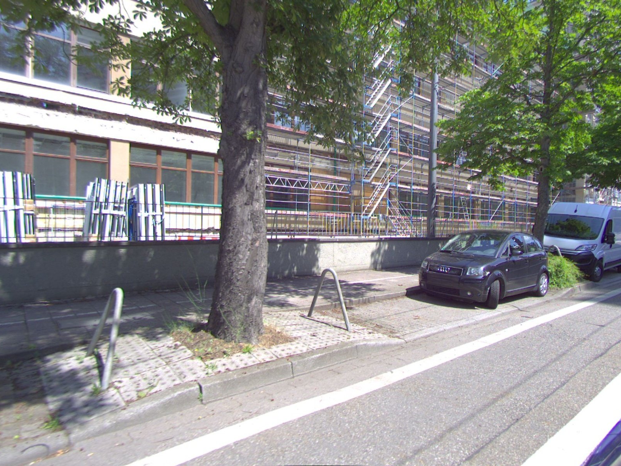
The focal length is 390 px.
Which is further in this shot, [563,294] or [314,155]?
[314,155]

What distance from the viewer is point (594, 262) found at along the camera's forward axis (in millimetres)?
11441

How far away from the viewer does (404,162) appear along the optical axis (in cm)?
2714

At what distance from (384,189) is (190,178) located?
476 inches

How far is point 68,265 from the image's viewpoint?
7.11 m

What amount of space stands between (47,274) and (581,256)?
45.0 ft

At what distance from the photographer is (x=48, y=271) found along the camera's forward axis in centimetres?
692

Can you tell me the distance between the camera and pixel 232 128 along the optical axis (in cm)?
444

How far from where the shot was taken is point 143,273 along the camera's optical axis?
792cm

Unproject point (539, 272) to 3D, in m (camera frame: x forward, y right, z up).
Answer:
(8.73, 5.29, -0.86)

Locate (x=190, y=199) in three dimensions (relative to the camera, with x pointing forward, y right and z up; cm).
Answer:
(2440, -748, 205)

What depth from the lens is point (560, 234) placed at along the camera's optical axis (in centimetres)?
1235

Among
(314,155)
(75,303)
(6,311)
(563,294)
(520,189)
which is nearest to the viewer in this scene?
(6,311)

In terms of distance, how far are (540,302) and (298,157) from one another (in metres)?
15.2

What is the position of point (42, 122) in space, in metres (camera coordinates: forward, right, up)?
(14.28, -9.73, 3.85)

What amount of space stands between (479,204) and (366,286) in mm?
28978

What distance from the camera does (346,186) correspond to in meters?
21.5

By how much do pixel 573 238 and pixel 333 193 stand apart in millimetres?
13355

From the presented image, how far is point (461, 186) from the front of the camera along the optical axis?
1257 inches

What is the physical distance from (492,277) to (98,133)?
15.0 meters

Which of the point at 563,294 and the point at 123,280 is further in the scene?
the point at 563,294

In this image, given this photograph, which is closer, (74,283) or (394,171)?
(74,283)

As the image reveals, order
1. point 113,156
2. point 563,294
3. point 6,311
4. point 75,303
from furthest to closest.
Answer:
point 113,156, point 563,294, point 75,303, point 6,311
